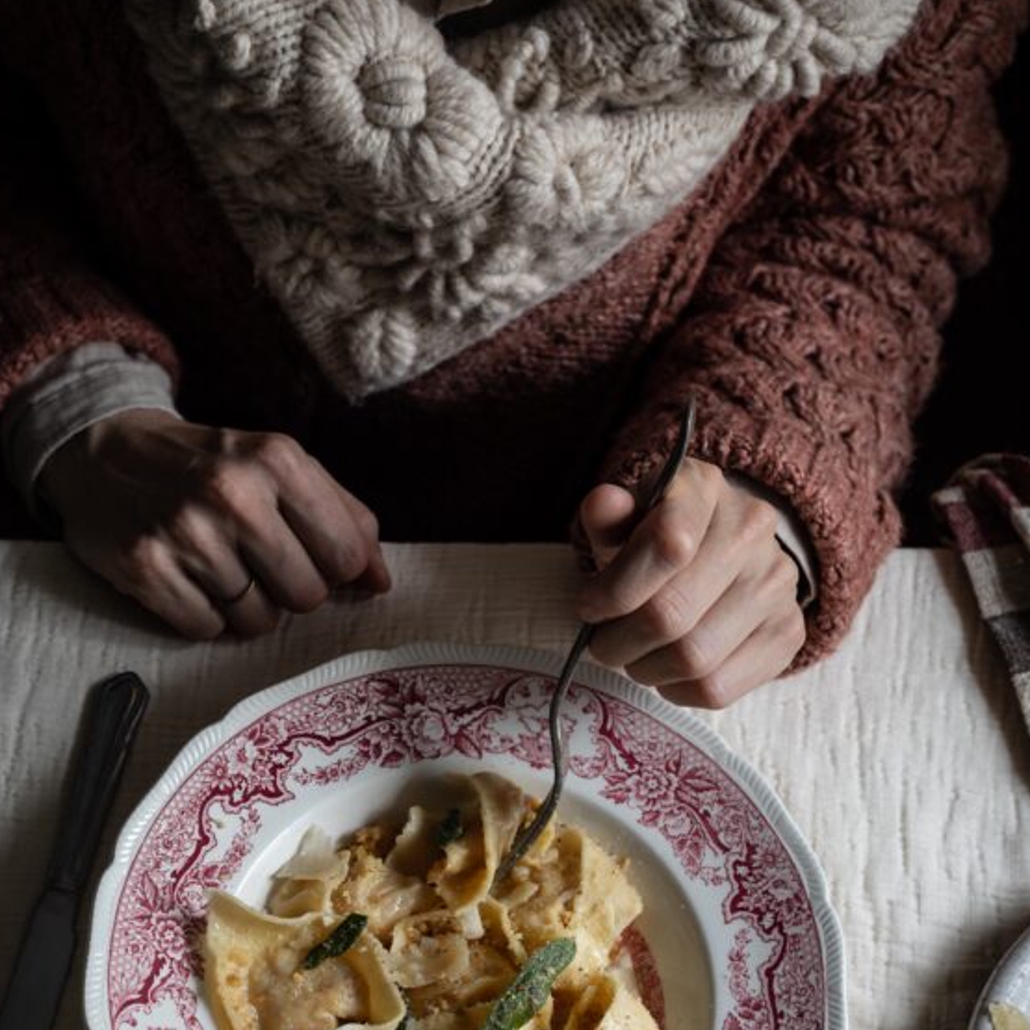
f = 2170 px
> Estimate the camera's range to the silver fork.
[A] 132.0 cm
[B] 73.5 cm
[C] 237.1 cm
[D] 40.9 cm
B
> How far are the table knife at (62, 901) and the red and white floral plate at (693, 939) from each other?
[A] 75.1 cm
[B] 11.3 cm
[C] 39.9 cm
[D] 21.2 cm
D
